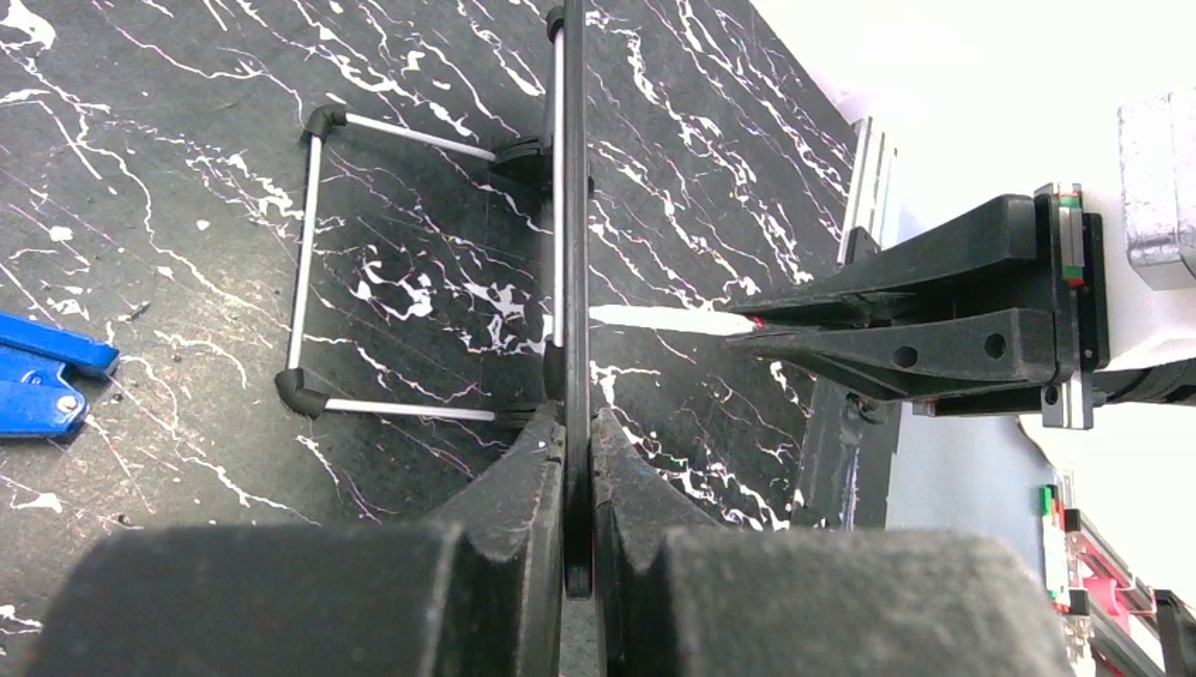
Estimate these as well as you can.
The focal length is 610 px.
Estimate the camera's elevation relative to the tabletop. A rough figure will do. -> 291 millimeters
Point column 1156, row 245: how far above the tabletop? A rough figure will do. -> 270 millimeters
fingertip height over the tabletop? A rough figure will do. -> 171 millimeters
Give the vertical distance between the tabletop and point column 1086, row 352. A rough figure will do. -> 241 millimeters
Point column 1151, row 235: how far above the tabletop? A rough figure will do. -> 269 millimeters
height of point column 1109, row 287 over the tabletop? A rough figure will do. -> 251 millimeters
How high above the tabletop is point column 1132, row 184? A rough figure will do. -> 269 millimeters
